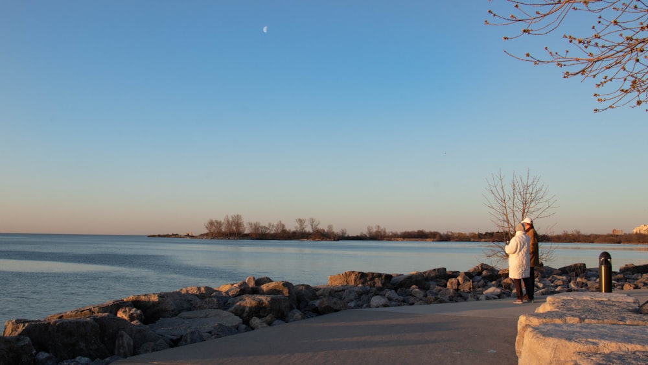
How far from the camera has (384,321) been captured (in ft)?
27.1

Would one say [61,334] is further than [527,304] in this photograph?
No

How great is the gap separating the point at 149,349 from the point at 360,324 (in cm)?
318

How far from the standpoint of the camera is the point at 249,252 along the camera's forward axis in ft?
211

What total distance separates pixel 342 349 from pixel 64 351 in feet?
11.3

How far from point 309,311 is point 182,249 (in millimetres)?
71478

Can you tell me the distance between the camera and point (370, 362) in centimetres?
566

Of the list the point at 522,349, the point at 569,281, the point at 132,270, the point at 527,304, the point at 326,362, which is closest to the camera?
the point at 522,349

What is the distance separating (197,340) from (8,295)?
15.6m

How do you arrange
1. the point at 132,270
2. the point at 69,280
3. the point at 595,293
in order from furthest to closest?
the point at 132,270
the point at 69,280
the point at 595,293

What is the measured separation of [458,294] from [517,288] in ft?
9.12

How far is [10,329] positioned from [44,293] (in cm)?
1523

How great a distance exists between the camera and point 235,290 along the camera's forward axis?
11234mm

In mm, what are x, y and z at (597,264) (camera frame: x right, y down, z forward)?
(18608, 5563, 34719)

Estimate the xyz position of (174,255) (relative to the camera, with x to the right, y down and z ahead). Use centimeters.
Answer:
(-1641, 805, 5600)

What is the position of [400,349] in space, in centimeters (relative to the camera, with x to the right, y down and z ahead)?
(94, 205, 627)

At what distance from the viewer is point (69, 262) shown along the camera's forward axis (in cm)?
4053

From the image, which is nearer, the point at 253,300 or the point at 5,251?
the point at 253,300

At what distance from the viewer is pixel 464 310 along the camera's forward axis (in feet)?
31.5

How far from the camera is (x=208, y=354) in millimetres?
6035

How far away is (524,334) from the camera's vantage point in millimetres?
4898

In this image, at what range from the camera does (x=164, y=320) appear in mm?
8602

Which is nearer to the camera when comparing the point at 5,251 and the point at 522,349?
the point at 522,349
